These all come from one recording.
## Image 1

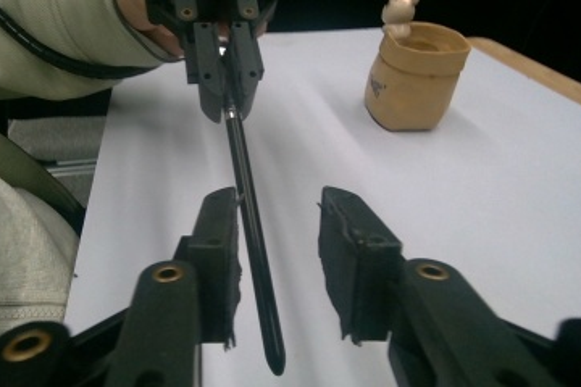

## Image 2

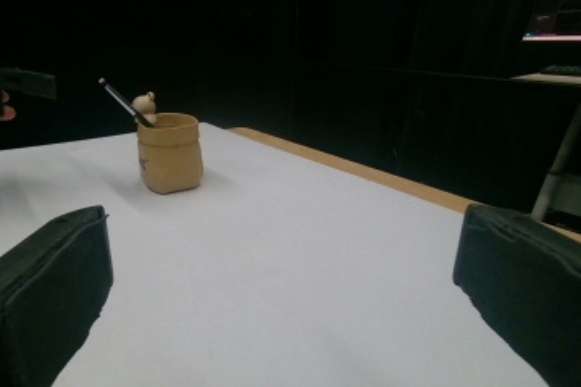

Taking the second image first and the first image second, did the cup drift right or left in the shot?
right
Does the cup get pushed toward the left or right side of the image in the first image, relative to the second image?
right
